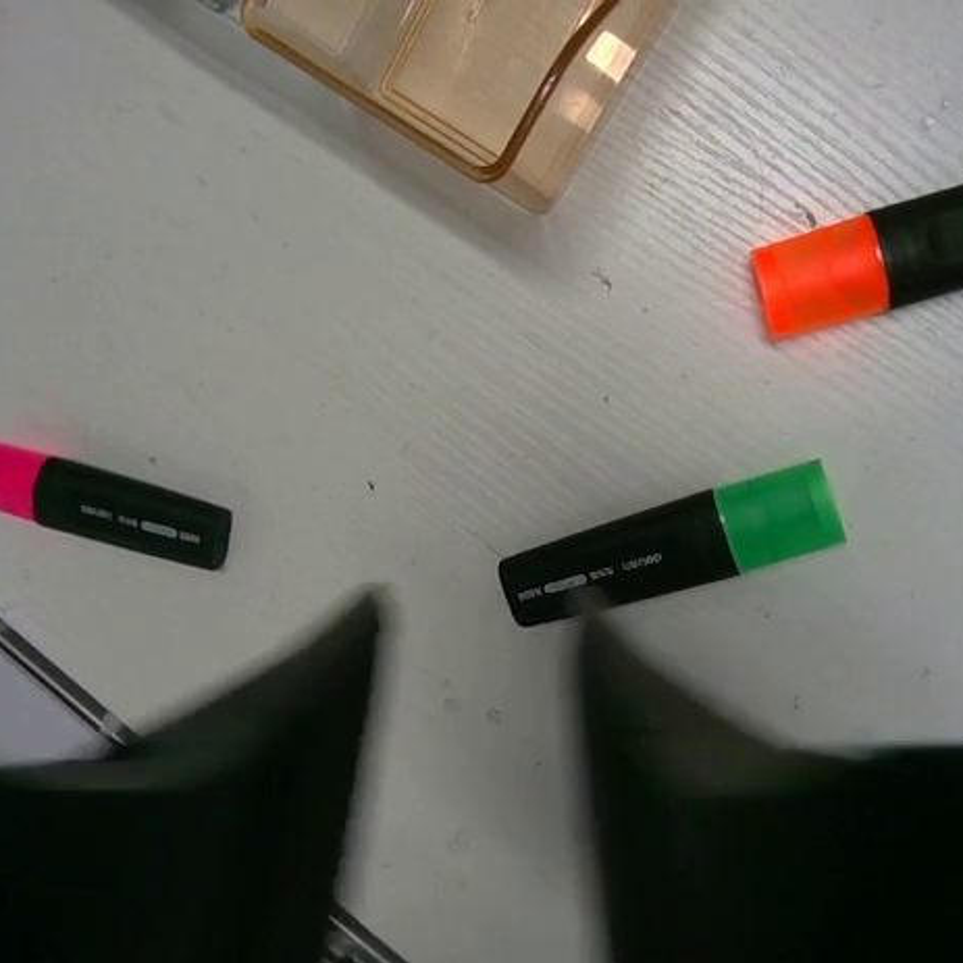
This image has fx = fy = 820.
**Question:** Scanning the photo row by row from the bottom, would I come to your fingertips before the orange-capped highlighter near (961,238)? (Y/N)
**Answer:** Y

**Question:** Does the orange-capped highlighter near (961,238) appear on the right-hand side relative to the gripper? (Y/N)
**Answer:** Y

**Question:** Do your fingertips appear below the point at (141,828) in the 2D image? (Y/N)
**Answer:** N

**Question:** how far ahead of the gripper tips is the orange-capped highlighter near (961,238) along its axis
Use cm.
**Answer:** ~10.9 centimetres

